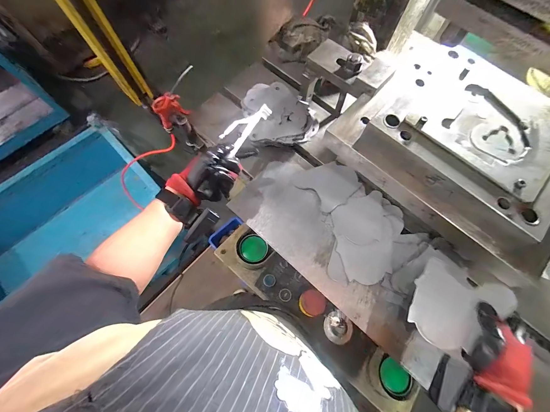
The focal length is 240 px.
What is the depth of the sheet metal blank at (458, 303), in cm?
40.9
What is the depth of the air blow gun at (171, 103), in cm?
61.2
